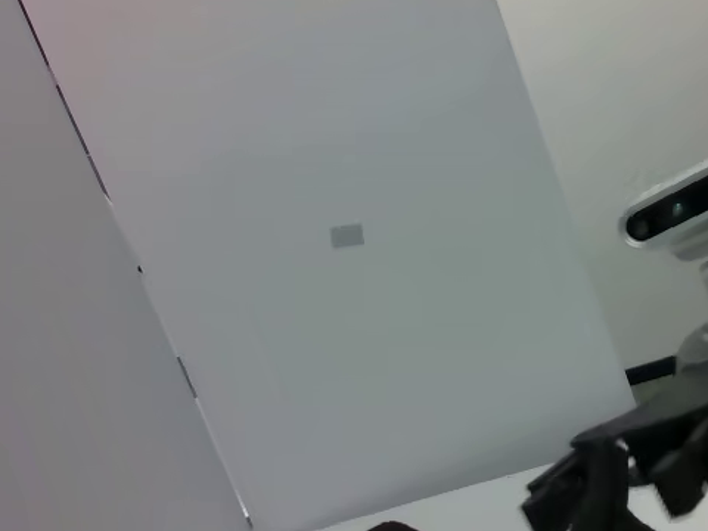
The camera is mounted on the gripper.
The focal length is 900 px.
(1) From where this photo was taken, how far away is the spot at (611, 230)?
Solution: 87.2 in or so.
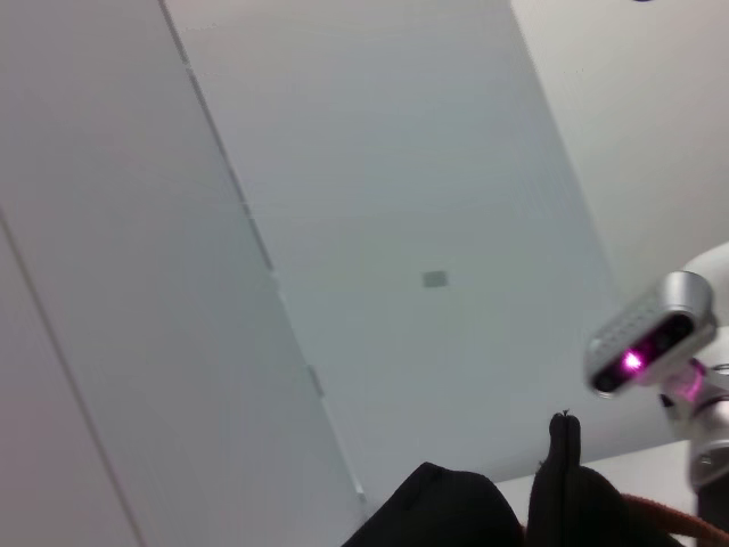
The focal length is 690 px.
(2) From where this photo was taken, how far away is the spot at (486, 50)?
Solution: 33.6 in or so.
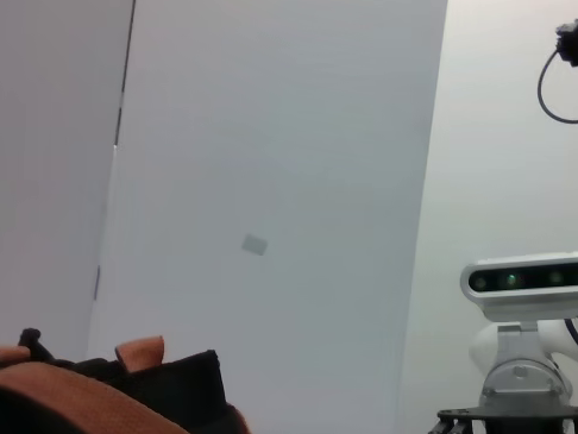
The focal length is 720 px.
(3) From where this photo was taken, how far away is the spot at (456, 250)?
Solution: 88.6 in or so.
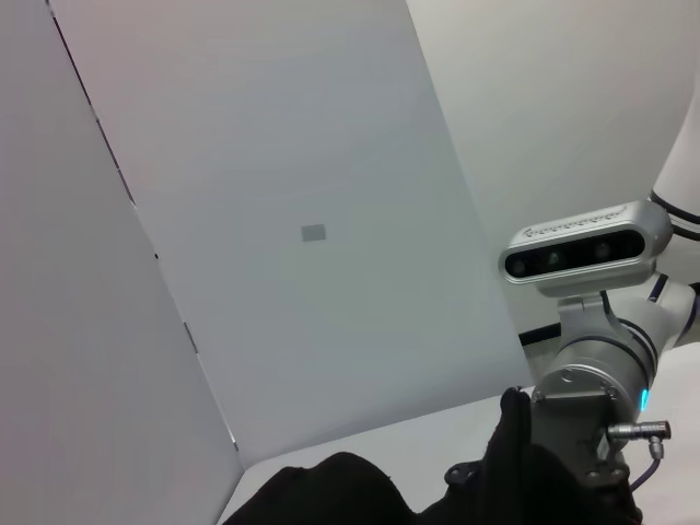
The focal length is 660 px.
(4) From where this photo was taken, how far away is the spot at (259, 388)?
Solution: 36.3 in or so.
